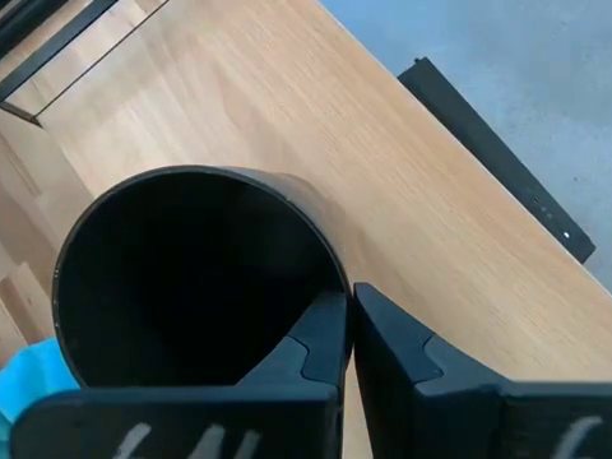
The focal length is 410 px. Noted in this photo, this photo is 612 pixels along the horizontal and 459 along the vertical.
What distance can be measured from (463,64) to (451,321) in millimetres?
1241

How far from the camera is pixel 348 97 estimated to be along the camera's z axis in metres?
0.253

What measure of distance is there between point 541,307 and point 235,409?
227 millimetres

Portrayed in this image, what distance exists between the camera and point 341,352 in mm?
69

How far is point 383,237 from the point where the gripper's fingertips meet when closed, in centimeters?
13.2

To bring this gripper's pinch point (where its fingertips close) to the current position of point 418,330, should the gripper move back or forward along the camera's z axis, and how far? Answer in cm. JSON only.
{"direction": "back", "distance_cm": 3.3}

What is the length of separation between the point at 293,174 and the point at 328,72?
68 millimetres

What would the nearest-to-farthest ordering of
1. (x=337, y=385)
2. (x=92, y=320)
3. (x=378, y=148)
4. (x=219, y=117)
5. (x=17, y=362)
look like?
1. (x=337, y=385)
2. (x=92, y=320)
3. (x=378, y=148)
4. (x=219, y=117)
5. (x=17, y=362)

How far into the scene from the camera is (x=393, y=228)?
9.31 inches

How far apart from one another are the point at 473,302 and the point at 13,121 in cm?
51.6

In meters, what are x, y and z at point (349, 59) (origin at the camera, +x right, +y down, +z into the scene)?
(0.028, -0.106, 0.257)

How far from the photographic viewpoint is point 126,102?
27.9 centimetres

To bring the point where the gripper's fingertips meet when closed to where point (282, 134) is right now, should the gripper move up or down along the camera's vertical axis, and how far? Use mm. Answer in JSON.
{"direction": "up", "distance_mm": 77}

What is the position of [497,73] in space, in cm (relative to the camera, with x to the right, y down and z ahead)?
(58.0, -47.2, 123.4)

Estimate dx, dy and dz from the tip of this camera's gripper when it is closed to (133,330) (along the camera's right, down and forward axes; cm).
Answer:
(-6.5, 1.2, 1.7)

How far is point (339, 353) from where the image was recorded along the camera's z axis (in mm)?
68

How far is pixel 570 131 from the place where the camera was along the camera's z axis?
117.2 centimetres

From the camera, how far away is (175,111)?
0.272 m

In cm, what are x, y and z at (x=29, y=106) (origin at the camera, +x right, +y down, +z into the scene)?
(-19.3, -8.6, 29.0)

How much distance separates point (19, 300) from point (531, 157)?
124.2 cm

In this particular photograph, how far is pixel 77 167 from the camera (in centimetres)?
27.9

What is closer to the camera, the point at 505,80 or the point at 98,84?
the point at 98,84

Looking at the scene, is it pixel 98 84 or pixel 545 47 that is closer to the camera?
pixel 98 84

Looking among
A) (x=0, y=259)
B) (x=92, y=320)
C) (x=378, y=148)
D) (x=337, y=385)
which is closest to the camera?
(x=337, y=385)

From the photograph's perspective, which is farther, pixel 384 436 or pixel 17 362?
pixel 17 362

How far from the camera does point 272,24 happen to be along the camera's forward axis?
0.270 metres

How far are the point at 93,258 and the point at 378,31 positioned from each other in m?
1.398
